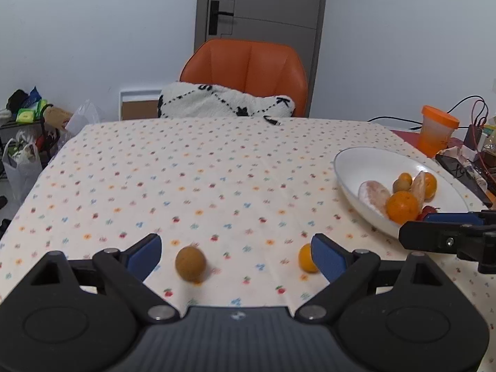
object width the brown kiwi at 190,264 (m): 0.026
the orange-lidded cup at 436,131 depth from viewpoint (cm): 44.7
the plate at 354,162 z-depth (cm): 34.3
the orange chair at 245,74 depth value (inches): 37.6
